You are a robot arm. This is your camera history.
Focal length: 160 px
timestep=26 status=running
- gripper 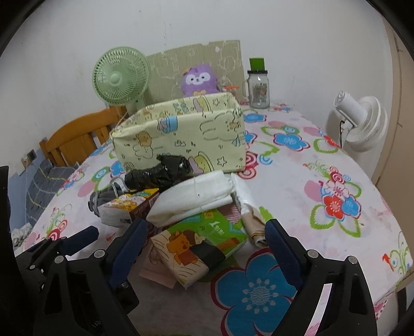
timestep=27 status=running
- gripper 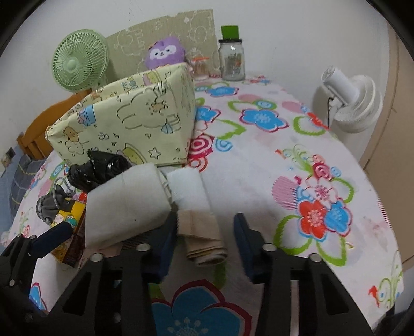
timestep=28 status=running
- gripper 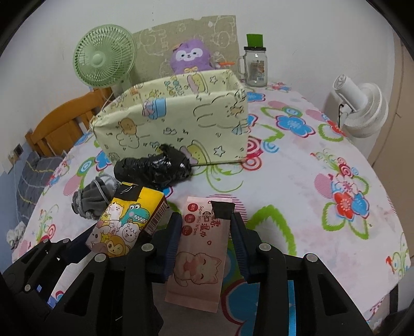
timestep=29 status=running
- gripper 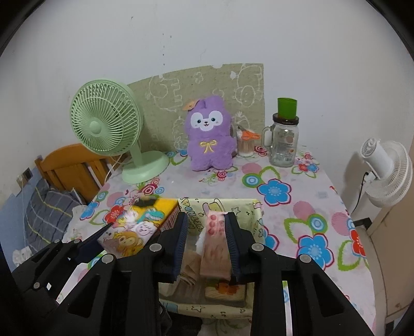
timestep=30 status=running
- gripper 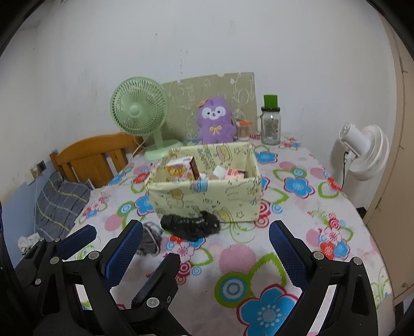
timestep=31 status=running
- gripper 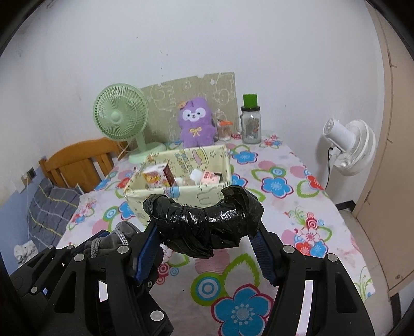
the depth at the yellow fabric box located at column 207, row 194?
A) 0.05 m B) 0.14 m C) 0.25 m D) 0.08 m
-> C) 0.25 m
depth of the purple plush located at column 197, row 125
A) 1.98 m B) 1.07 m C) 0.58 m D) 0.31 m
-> C) 0.58 m
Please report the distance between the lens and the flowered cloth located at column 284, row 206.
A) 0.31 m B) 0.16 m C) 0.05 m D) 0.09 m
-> A) 0.31 m
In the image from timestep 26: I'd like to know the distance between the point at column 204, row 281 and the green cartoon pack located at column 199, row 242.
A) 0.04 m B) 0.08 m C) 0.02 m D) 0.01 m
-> A) 0.04 m
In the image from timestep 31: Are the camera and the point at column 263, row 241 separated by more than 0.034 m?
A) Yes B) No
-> A) Yes
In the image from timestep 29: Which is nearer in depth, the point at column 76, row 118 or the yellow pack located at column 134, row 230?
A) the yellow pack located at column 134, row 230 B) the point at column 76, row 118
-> A) the yellow pack located at column 134, row 230
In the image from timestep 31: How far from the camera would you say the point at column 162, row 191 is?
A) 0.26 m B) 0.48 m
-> A) 0.26 m
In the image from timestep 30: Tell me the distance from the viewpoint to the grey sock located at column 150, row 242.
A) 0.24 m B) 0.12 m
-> A) 0.24 m
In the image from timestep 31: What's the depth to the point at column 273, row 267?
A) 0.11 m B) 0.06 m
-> B) 0.06 m
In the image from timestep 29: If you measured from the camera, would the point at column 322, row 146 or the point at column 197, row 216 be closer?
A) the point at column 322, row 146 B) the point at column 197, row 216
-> B) the point at column 197, row 216
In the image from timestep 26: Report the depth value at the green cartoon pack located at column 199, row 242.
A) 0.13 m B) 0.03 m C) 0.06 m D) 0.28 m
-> A) 0.13 m
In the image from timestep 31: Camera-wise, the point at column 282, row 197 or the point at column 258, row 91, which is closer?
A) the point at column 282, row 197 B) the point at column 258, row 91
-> A) the point at column 282, row 197
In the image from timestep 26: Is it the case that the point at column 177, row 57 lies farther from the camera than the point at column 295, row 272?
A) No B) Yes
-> B) Yes
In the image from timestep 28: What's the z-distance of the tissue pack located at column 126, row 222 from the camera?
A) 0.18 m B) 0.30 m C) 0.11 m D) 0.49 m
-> C) 0.11 m
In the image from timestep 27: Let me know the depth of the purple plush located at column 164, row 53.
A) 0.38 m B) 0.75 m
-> A) 0.38 m
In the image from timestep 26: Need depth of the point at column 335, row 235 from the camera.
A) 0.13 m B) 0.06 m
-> A) 0.13 m
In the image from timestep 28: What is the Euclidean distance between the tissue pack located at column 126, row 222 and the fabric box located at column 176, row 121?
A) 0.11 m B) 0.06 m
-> A) 0.11 m
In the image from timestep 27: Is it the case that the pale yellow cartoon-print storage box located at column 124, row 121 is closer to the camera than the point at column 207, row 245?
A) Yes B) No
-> B) No
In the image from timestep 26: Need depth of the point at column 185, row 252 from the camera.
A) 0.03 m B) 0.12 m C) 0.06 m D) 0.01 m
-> B) 0.12 m
